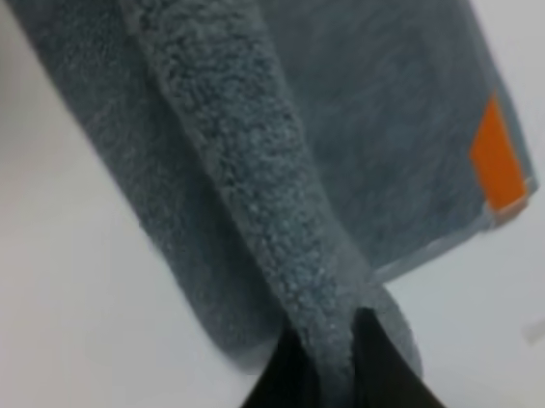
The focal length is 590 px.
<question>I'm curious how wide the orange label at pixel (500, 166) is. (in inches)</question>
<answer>Width-wise, the orange label at pixel (500, 166) comes in at 0.8 inches.</answer>
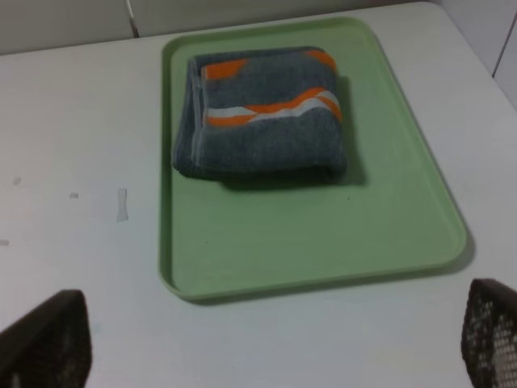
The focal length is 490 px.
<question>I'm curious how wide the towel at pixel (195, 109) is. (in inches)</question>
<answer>Width-wise, the towel at pixel (195, 109) comes in at 6.5 inches.</answer>
